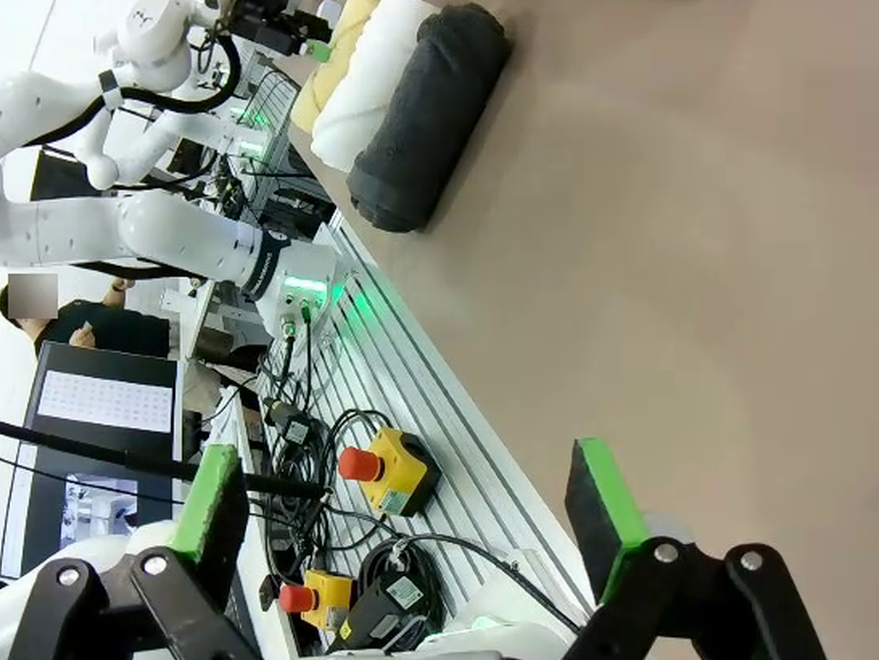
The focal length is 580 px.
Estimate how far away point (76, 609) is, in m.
0.08
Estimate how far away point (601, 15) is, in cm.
39.1
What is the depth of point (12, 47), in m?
3.48
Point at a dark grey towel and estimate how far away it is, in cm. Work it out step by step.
Location: (401, 173)
Edge pixels: (392, 99), (469, 136)
Apparent span = √((469 - 392)² + (136 - 99)²) = 85 px
Physical span ≈ 7.4 cm
Distance from the camera = focal length × physical span / apparent span = 580 × 7.4 / 85 = 50.5 cm
